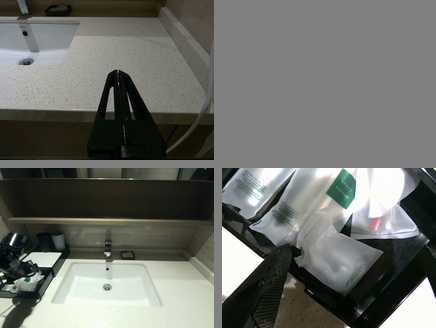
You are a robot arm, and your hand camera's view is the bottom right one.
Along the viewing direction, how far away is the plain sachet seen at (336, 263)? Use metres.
0.177 m

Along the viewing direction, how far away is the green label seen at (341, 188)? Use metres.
0.173 m

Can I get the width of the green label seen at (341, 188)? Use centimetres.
2.5 cm

